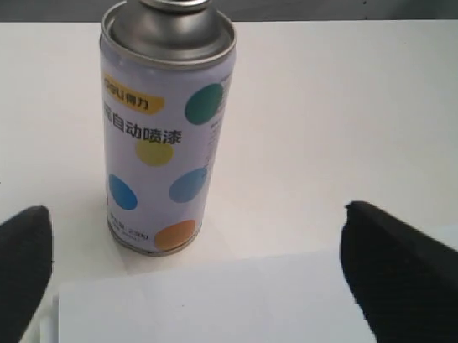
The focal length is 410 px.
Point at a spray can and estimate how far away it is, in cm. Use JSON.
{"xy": [168, 44], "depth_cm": 15.7}
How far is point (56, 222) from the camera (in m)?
0.251
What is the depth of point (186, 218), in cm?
22.5
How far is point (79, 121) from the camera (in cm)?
32.0
